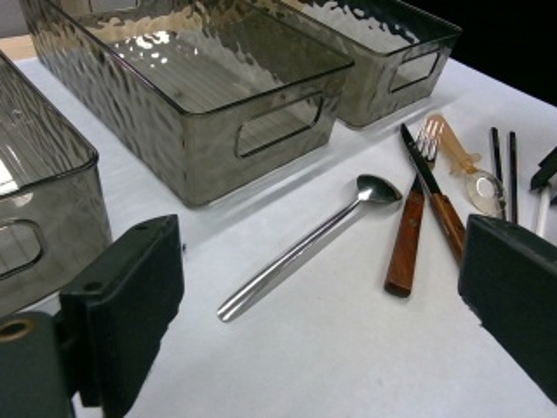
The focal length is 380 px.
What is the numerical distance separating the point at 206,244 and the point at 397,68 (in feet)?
0.768

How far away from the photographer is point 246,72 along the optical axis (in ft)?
1.278

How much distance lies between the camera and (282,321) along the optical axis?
214 mm

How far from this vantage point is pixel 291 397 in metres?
0.185

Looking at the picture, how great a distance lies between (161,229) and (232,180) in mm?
182

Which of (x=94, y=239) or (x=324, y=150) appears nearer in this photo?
(x=94, y=239)

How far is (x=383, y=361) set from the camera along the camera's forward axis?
205mm

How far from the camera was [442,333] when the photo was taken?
0.221m

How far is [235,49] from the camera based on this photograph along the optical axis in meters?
0.385

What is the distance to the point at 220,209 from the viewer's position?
26.7 cm

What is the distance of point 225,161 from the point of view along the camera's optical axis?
24.9cm

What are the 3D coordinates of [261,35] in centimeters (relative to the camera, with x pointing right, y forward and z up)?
(-1.5, 35.0, 16.1)

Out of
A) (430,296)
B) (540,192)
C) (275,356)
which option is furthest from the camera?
(540,192)

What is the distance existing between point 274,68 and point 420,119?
164 mm

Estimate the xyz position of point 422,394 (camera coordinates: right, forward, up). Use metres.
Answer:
(0.076, 0.195, -0.097)

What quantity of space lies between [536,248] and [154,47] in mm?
431

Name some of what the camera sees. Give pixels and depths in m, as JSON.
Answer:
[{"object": "steel spoon", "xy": [307, 242], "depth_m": 0.255}, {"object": "wooden-handled knife", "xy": [432, 197], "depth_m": 0.296}]

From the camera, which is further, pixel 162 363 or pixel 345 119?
pixel 345 119
